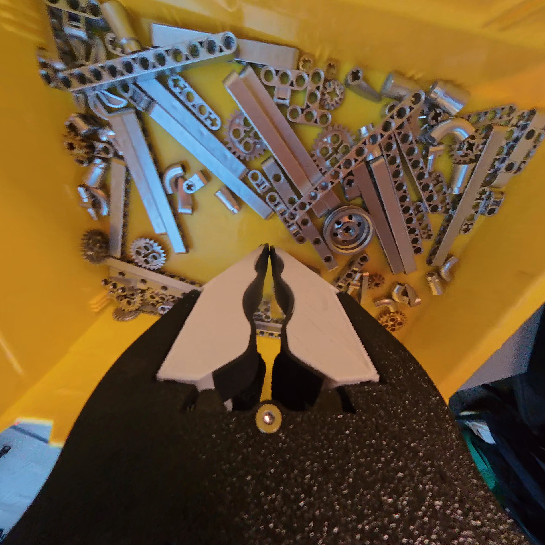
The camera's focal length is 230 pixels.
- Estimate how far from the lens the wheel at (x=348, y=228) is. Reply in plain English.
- The camera is 15.3 centimetres from the wheel at (x=348, y=228).
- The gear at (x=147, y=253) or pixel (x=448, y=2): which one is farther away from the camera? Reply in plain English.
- Farther: the gear at (x=147, y=253)
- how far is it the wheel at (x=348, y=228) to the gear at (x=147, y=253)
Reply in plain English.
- Best guess: 14.4 centimetres.
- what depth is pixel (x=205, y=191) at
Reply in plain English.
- Maybe 14.8 centimetres.
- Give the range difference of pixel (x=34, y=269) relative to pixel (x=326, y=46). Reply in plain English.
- Around 2.3 centimetres deeper.
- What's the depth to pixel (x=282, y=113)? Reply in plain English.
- About 12.6 centimetres.
